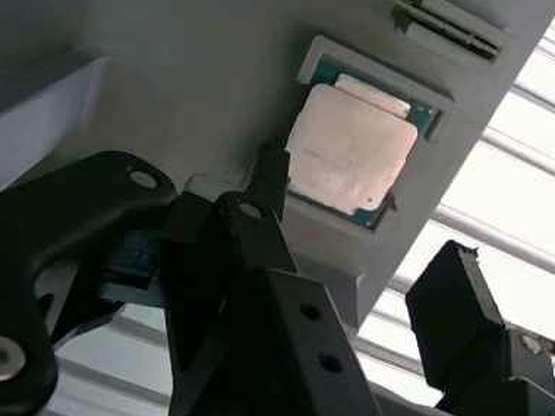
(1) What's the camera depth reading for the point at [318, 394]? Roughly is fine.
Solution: 7 cm
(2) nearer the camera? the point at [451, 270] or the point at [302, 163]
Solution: the point at [451, 270]
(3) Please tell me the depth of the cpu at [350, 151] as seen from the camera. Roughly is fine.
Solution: 22 cm
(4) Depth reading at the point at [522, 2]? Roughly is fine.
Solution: 20 cm
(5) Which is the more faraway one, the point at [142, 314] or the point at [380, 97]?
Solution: the point at [142, 314]
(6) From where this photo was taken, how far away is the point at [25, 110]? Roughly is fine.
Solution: 18 cm
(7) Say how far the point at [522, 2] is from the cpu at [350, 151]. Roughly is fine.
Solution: 8 cm
